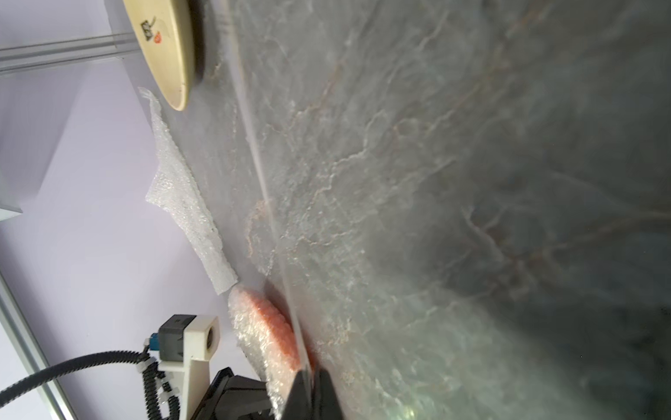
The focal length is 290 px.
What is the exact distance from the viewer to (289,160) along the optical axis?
0.138 m

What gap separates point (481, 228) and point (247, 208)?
0.594 feet

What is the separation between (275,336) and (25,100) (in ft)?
2.460

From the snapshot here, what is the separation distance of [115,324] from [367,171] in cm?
75.5

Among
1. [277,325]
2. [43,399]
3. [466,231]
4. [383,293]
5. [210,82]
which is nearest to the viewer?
[466,231]

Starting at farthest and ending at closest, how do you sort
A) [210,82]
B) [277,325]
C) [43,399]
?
1. [43,399]
2. [277,325]
3. [210,82]

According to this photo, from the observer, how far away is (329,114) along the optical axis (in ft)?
0.337

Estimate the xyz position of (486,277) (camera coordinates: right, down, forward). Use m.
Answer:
(0.038, 0.016, 0.077)

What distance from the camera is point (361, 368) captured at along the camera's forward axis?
156mm

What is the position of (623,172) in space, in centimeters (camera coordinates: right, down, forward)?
(4.5, -0.5, 5.2)

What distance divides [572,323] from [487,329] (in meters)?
0.021

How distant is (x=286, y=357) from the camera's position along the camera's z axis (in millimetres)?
216

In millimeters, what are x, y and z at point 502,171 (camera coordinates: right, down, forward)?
(34, -7, 66)

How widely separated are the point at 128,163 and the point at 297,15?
71.5 cm

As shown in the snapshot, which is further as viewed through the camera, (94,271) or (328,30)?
(94,271)

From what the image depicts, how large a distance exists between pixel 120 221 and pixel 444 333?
74.3cm

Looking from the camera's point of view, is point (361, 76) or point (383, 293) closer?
point (361, 76)

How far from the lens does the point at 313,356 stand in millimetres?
219

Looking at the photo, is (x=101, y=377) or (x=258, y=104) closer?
(x=258, y=104)

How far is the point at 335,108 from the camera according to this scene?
0.099 m

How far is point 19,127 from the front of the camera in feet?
1.785

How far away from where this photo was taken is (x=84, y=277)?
1.889 feet

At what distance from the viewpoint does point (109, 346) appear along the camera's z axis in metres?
0.588
